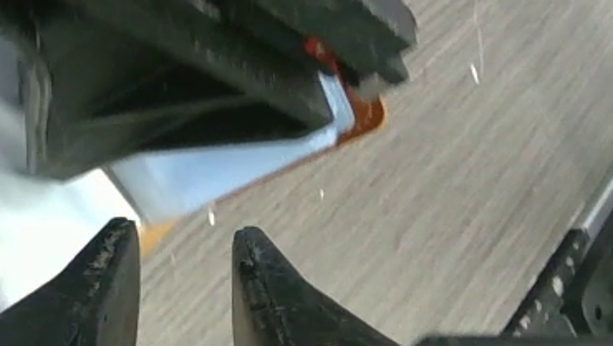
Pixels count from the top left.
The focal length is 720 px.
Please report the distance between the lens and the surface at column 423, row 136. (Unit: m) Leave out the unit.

0.304

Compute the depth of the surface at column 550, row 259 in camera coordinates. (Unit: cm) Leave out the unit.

36.7

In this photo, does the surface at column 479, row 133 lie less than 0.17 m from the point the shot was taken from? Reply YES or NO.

NO.

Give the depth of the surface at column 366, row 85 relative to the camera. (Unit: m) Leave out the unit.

0.132

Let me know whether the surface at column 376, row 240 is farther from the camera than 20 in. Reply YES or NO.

NO.

